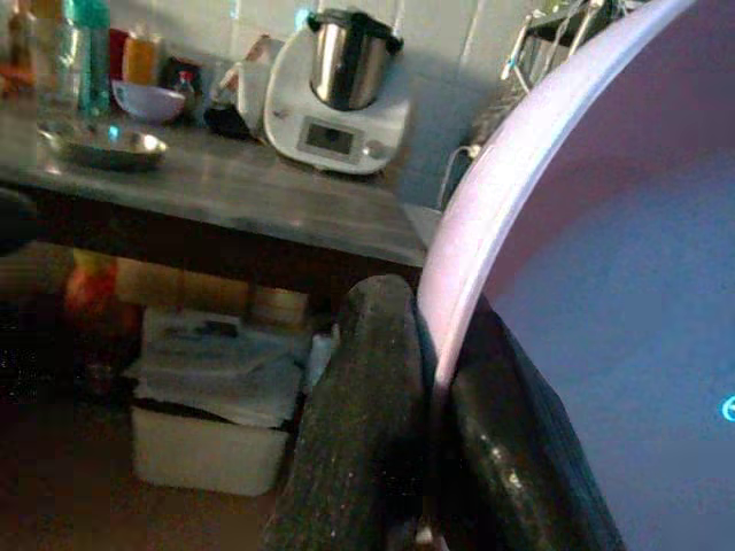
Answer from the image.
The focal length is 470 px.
Q: Less than 500 mm from the camera: is that where point [146, 347] is?
A: no
Q: Checking: how far is point [284, 409] from my camera right now? Answer in mm.
A: 916 mm
Q: From the camera's point of view, is point [509, 25] more than 2000 mm away?
A: no
Q: I'd like the distance from the camera to point [40, 87]. Answer in mm.
A: 770 mm
Q: what is distance of point [659, 359] to the camera
Answer in mm.
A: 134 mm
Q: How far from the camera would you say point [717, 163] is? Answer in mm.
A: 114 mm
Q: For the log: distance between point [146, 347] and point [325, 240]? Answer in mm.
A: 630 mm
